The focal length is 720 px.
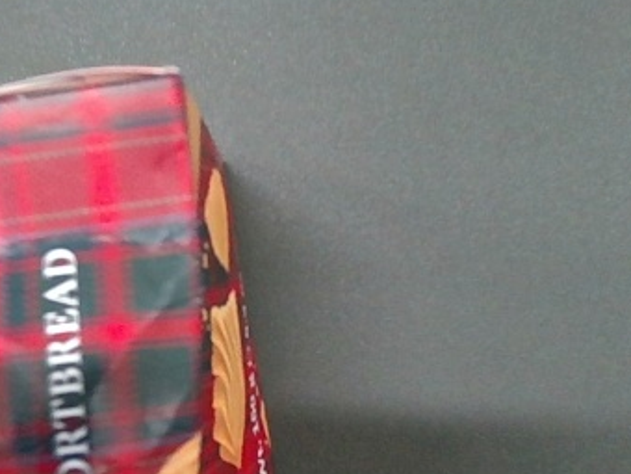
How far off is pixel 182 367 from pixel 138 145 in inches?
1.14

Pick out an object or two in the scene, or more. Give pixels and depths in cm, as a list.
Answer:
- box [91, 456]: 8.4 cm

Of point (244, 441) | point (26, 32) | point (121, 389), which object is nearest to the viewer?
point (121, 389)

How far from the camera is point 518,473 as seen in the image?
19.9 cm

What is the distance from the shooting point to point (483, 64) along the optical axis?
204 mm

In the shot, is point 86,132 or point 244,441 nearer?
point 86,132

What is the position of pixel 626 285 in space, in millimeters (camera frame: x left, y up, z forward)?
(-82, -14, 204)

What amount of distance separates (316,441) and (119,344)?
117 millimetres

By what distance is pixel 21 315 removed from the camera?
8.5 cm

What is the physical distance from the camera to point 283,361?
0.636ft

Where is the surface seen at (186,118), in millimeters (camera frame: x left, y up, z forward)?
(17, 15, 95)

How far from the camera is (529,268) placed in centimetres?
20.2

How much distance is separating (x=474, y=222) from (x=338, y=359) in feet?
0.169

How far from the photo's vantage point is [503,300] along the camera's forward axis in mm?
201

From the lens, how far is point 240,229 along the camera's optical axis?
19.5cm

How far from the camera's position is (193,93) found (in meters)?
0.196

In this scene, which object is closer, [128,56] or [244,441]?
[244,441]
